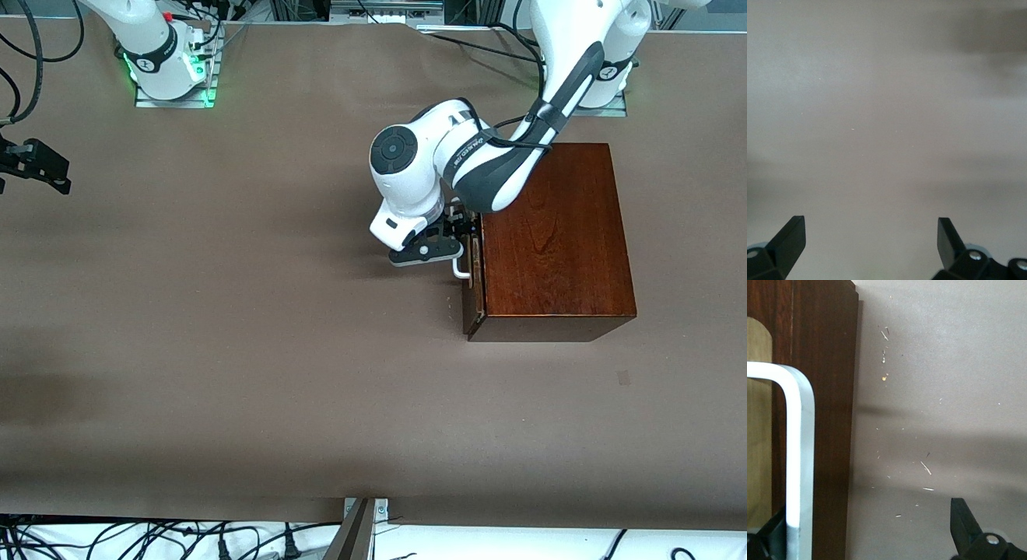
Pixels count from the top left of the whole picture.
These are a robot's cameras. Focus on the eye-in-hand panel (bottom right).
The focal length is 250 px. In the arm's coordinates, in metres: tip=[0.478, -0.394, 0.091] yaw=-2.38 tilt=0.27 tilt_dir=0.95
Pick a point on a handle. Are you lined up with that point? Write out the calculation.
Handle: at (802, 446)
Going straight down, the gripper lands at: (909, 456)
Offset right in the picture ≈ -0.019 m
Offset up in the picture ≈ 0.053 m
Picture right, in the arm's axes = (cos(yaw), sin(yaw)) = (cos(-2.38), sin(-2.38)) = (-0.724, -0.690)
Picture up, in the arm's axes = (-sin(yaw), cos(yaw)) = (0.690, -0.724)
Move = offset right × picture right + offset up × picture up = -0.019 × (-0.724, -0.690) + 0.053 × (0.690, -0.724) = (0.050, -0.025) m
New position = tip + move = (0.478, -0.394) + (0.050, -0.025) = (0.528, -0.419) m
Length of the move = √(0.050² + (-0.025)²) = 0.056 m
Lined up (within 0.02 m)? 0.056 ≥ 0.02, so no
